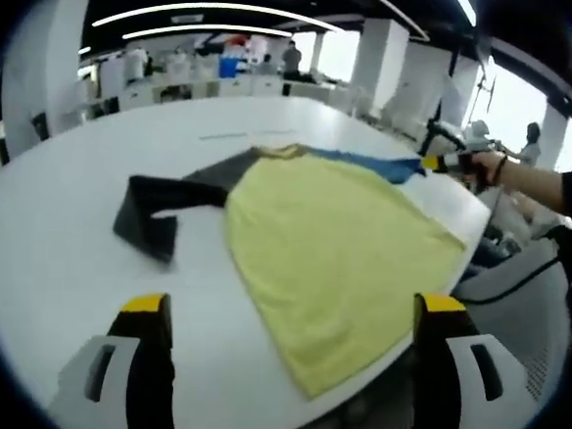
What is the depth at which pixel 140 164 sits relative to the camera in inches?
14.19

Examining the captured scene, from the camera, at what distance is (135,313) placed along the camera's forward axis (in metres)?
0.066

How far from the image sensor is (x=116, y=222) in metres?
0.233

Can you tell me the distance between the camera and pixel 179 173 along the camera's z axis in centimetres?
34.9

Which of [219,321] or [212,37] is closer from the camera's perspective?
[219,321]

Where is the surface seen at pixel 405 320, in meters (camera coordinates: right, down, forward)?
(0.137, 0.124, 0.188)

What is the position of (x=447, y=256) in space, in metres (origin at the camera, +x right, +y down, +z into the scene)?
(0.275, 0.074, 0.273)

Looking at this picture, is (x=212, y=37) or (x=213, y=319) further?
(x=212, y=37)

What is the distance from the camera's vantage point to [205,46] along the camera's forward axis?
4214mm

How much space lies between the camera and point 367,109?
3.409 meters

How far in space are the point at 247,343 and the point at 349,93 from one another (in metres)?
2.827

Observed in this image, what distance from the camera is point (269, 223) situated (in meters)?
0.282

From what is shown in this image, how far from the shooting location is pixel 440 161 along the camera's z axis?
0.373 meters

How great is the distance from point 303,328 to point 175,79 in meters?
2.498

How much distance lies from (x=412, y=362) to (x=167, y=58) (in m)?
7.143

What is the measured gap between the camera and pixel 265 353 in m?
0.156

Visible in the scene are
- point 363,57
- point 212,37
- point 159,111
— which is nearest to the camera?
point 159,111

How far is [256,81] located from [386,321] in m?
2.586

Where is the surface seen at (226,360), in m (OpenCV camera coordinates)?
(-0.052, 0.128, 0.144)

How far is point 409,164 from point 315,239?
458 mm

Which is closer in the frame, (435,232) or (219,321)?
(219,321)

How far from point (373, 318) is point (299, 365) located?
9.5 cm

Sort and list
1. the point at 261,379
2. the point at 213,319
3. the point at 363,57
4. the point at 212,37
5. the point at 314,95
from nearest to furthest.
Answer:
the point at 261,379, the point at 213,319, the point at 314,95, the point at 363,57, the point at 212,37
